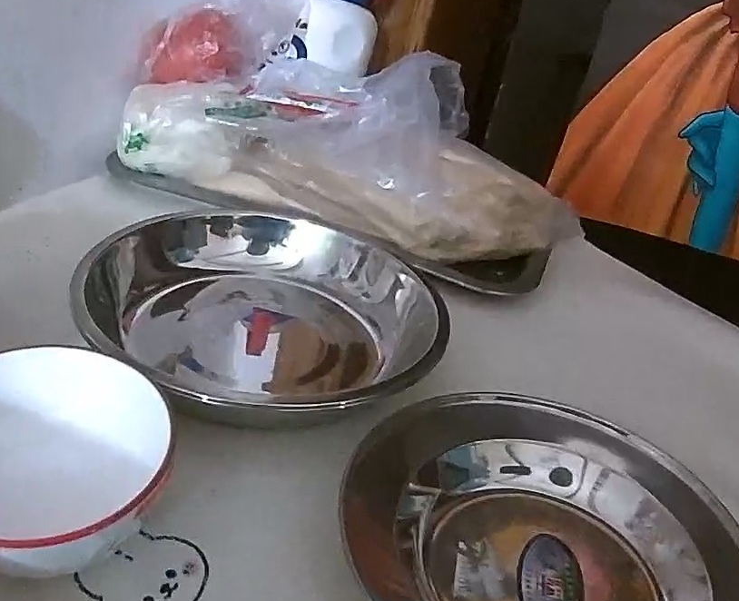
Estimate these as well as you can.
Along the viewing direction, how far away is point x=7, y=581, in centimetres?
17.1 cm

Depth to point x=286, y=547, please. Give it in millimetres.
209 mm

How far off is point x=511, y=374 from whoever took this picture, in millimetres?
328 mm

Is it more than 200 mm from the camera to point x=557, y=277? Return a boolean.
true

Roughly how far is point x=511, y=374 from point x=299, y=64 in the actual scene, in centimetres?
27.0 cm

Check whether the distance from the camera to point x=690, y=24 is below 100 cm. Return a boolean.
true

